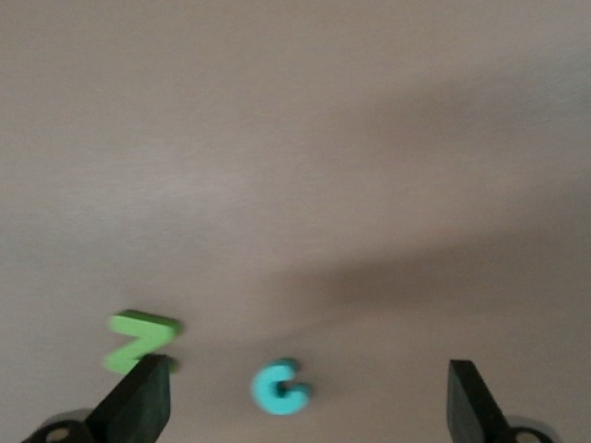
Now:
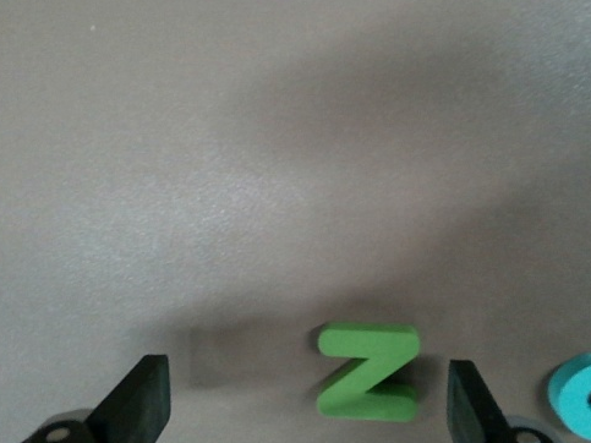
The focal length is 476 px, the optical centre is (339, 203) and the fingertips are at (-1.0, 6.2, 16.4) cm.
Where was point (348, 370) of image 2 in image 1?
[127, 343]
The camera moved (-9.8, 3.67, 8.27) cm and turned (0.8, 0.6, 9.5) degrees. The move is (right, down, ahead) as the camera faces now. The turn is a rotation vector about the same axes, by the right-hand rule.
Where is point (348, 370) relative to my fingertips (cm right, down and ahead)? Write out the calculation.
Match in image 1: (127, 343)
Lens distortion: small
With the camera's turn undone = (127, 343) rotated by (-0.8, -0.6, -9.5) degrees = (147, 385)
Disparity in x = 147 - 348 = -201 px
Pixels from centre = 147 - 339 = -192 px
Depth = (focal length × move right - pixels from centre × move ahead) / disparity = (476 × (-9.8) - (-192) × 8.27) / (-201) = (-4664.8 - (-1587.84)) / (-201) = -3076.96 / (-201) = 15.3 cm
Right of the camera = (x - centre x) × depth / focal length = (348 - 339) × 15.3 / 476 = 0.3 cm
Down from the camera = (y - centre y) × depth / focal length = (370 - 203) × 15.3 / 476 = 5.4 cm
From the fingertips = (right, down, depth) - fingertips = (0.3, 5.4, 15.3) - (-1.0, 6.2, 16.4) = (1.3, -0.8, -1.1) cm
Would closing now pinch that exact spot? yes
